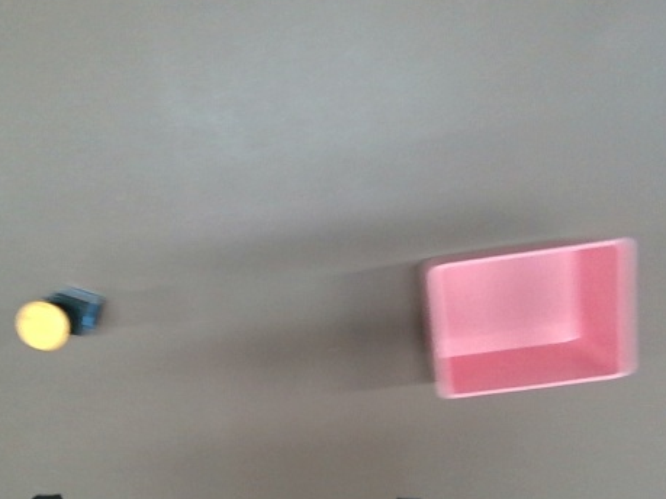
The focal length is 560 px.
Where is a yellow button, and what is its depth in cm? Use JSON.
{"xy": [44, 327], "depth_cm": 44.0}
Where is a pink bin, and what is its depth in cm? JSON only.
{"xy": [537, 316], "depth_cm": 49.4}
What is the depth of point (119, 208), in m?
0.49
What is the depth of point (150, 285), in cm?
50.7
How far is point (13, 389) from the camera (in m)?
0.54
